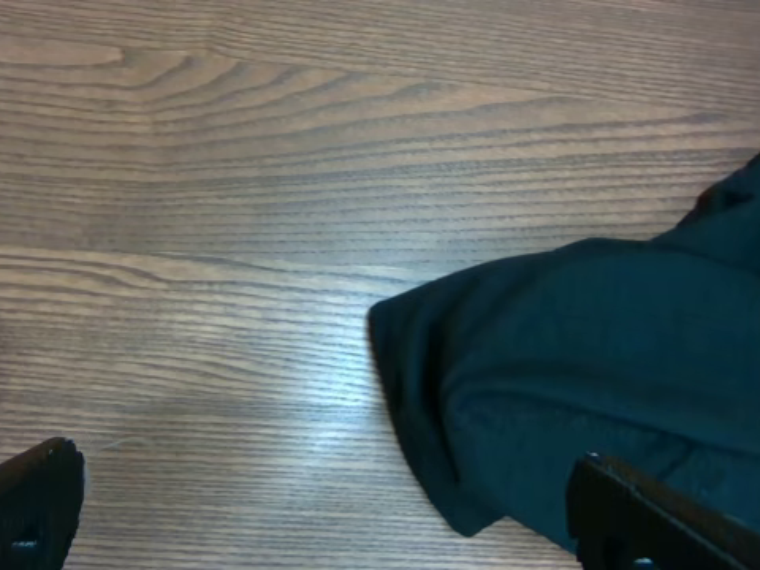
range to the black garment located at 638,350 from gripper tips: 231 millimetres
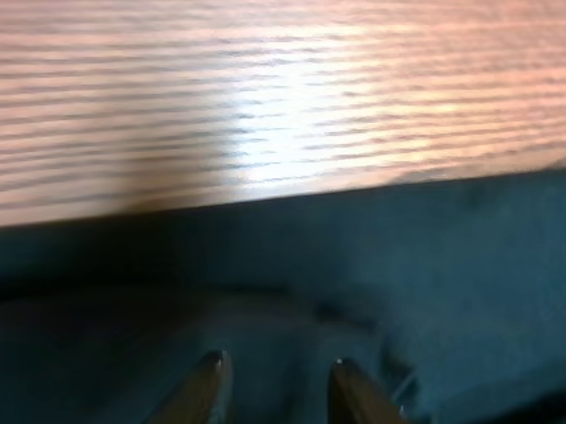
range to the black fabric located at 517,280 from gripper tips: 122 millimetres
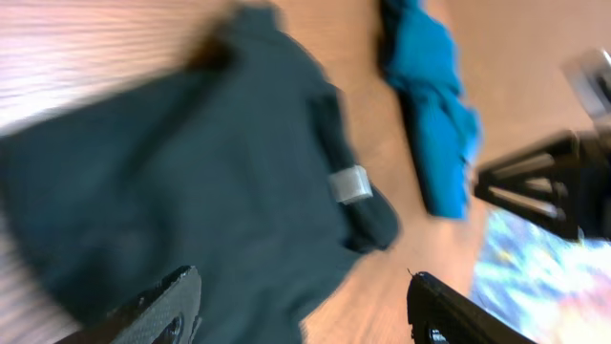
range to the fabric located at 442,123 from gripper tips: 445 millimetres
